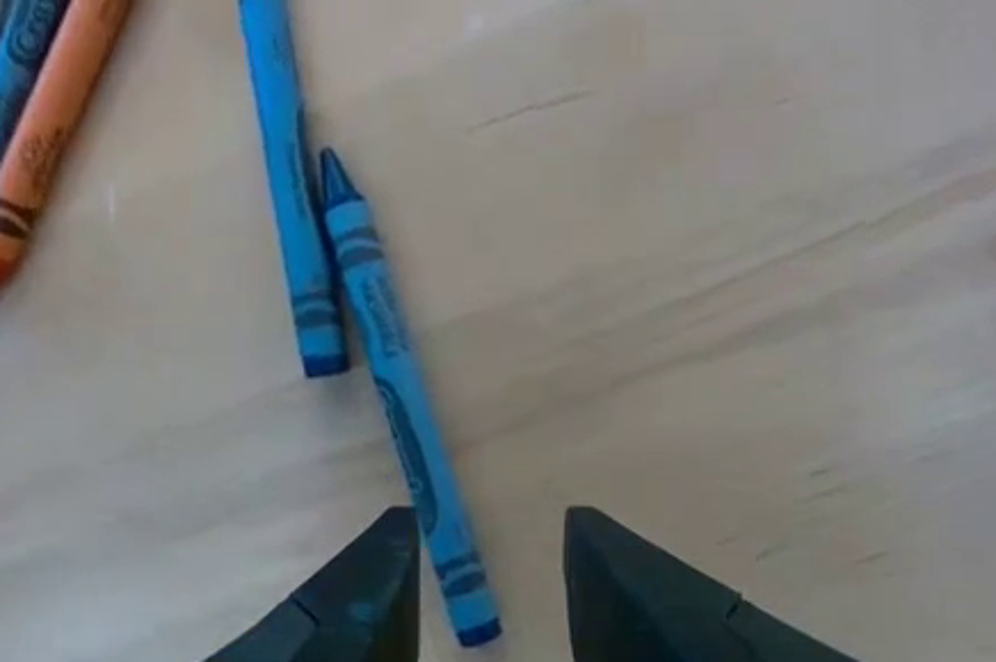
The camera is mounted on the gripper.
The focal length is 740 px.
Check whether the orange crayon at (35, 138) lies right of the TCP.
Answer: No.
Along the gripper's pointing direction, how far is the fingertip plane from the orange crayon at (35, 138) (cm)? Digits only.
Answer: 5.4
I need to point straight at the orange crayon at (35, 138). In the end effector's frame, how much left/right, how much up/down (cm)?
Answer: left 8.7 / up 5.8
